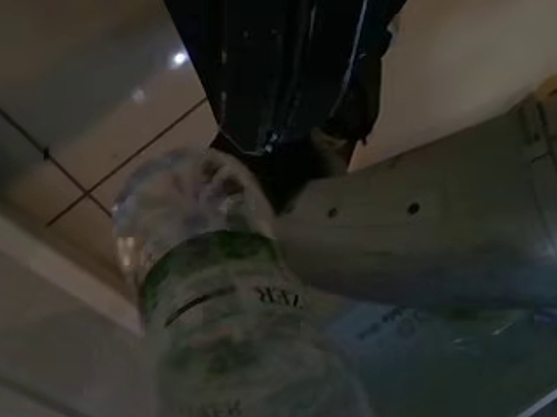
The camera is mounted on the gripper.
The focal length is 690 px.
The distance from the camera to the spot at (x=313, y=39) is 8.4 centimetres.
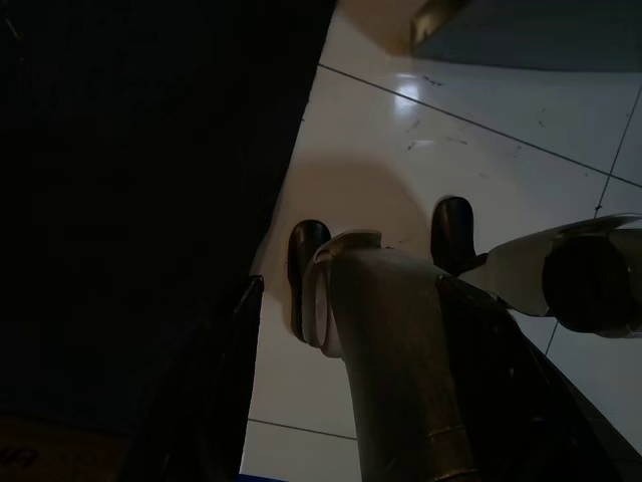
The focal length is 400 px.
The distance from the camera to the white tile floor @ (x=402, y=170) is 63.2 centimetres.
